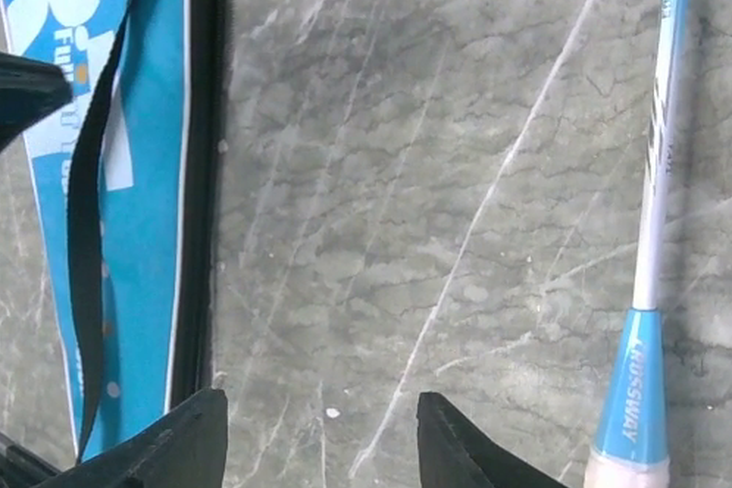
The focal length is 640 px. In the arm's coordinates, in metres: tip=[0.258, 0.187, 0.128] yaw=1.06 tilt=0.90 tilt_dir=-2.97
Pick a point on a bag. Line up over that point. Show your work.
Bag: pixel (122, 27)
Where the gripper would land: (527, 318)
Error right in the image ~ -0.214 m
Error up in the image ~ 0.128 m
Image right, in the arm's axes = (cos(yaw), sin(yaw)) = (cos(1.06), sin(1.06)) = (0.489, 0.872)
Image up, in the arm's axes = (-sin(yaw), cos(yaw)) = (-0.872, 0.489)
Move = error right * image right + error up * image up = -0.214 * (0.489, 0.872) + 0.128 * (-0.872, 0.489) = (-0.216, -0.124) m
Target = tip + move = (0.258, 0.187) + (-0.216, -0.124) = (0.042, 0.063) m
Distance to move = sqrt((-0.216)**2 + (-0.124)**2) = 0.249 m
Lined up to begin with (within 0.02 m)? 0.249 >= 0.02, so no
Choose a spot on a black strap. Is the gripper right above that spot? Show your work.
Black strap: pixel (87, 152)
Where the gripper would land: (527, 318)
Error right in the image ~ -0.249 m
Error up in the image ~ 0.067 m
Image right, in the arm's axes = (cos(yaw), sin(yaw)) = (cos(1.06), sin(1.06)) = (0.489, 0.872)
Image up, in the arm's axes = (-sin(yaw), cos(yaw)) = (-0.872, 0.489)
Move = error right * image right + error up * image up = -0.249 * (0.489, 0.872) + 0.067 * (-0.872, 0.489) = (-0.180, -0.184) m
Target = tip + move = (0.258, 0.187) + (-0.180, -0.184) = (0.078, 0.003) m
Distance to move = sqrt((-0.180)**2 + (-0.184)**2) = 0.257 m
Lined up (within 0.02 m)? 0.257 >= 0.02, so no
